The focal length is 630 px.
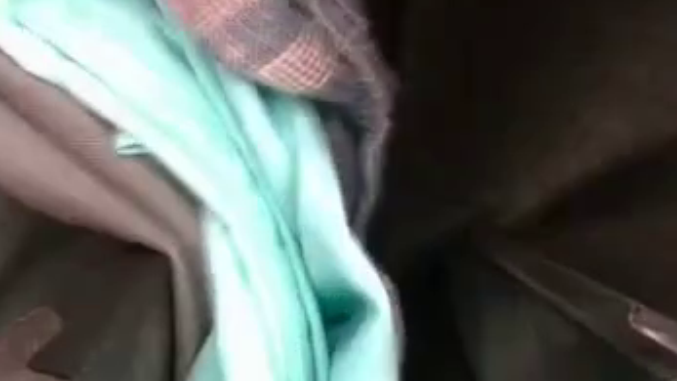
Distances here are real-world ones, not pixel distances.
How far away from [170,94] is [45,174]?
2.4 centimetres

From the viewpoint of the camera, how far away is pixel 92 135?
0.298 feet

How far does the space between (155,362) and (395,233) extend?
0.137 ft

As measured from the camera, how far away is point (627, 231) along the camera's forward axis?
0.10m

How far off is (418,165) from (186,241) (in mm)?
37

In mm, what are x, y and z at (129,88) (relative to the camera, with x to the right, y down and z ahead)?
(-31, -15, 91)

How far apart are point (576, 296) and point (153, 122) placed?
0.06 metres

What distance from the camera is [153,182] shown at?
9.2 cm

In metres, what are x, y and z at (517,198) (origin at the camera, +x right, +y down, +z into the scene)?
(0.027, 0.001, 0.102)

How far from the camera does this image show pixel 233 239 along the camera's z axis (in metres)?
0.09

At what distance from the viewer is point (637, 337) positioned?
0.07 m

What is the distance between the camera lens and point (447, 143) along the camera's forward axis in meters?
0.10

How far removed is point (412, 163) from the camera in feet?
0.32

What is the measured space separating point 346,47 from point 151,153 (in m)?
0.03

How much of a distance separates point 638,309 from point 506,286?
0.055ft

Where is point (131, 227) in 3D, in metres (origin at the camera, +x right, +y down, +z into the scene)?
(-0.032, 0.006, 0.094)

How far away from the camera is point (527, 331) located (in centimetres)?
8.5

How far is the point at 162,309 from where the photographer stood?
3.32 inches
